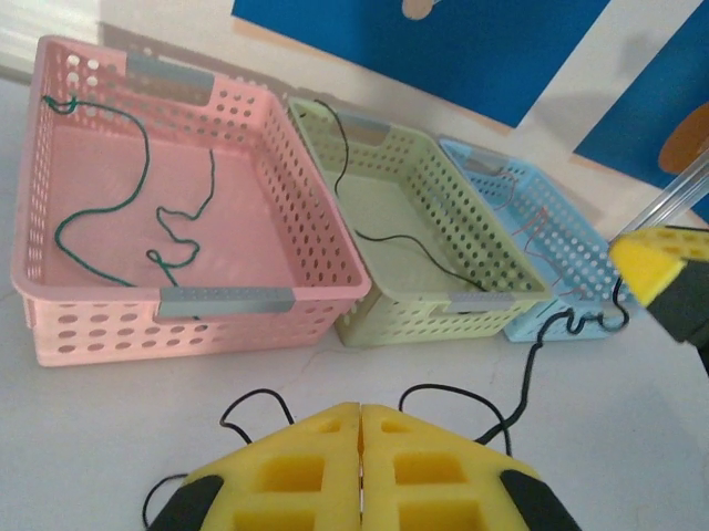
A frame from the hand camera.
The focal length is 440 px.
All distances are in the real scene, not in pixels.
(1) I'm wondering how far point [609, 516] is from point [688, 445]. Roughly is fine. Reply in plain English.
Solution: As the crow flies, point [688, 445] to point [609, 516] is 20 cm.
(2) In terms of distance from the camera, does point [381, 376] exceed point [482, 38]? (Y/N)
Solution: N
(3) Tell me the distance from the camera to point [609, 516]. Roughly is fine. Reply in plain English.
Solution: From the lens, point [609, 516] is about 37 cm away.
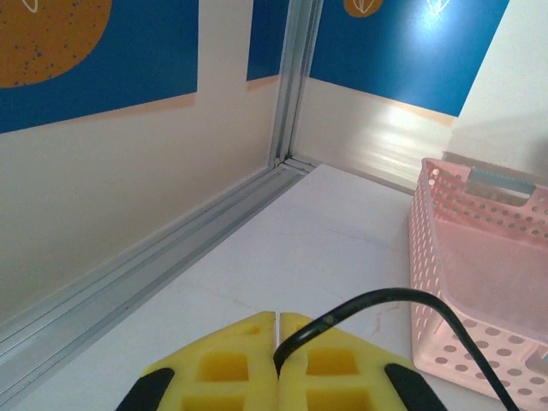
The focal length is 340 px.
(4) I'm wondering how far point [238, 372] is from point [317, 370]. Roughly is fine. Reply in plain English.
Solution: As the crow flies, point [317, 370] to point [238, 372] is 2 cm.
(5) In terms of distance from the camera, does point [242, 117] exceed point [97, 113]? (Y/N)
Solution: Y
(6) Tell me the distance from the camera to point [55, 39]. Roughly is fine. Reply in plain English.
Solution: From the lens, point [55, 39] is about 25 cm away.
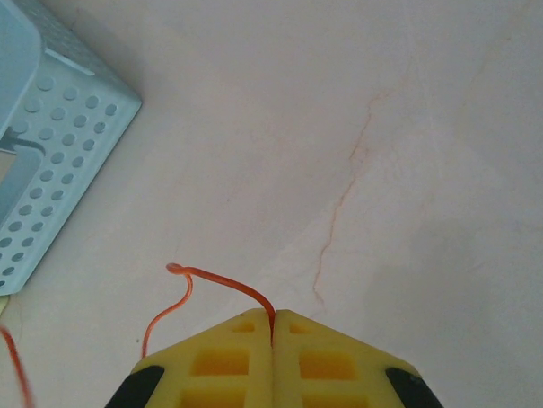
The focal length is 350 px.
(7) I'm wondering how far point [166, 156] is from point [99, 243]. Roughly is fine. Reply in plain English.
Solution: As the crow flies, point [99, 243] to point [166, 156] is 8 cm.
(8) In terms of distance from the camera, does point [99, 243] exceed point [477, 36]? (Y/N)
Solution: Y
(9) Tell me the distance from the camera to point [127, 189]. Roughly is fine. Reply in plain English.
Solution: From the lens, point [127, 189] is about 25 cm away.
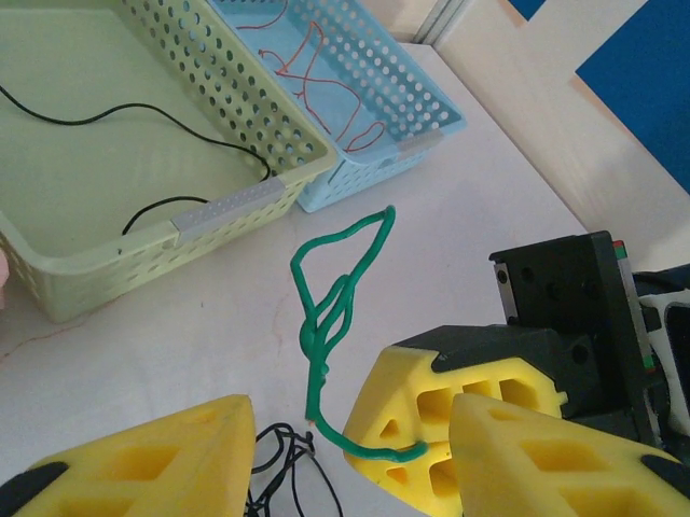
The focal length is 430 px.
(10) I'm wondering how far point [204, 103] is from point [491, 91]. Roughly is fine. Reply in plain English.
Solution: As the crow flies, point [491, 91] to point [204, 103] is 53 cm.
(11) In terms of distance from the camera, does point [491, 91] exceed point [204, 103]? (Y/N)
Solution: Y
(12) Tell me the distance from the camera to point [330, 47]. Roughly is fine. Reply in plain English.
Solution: From the lens, point [330, 47] is about 52 cm away.
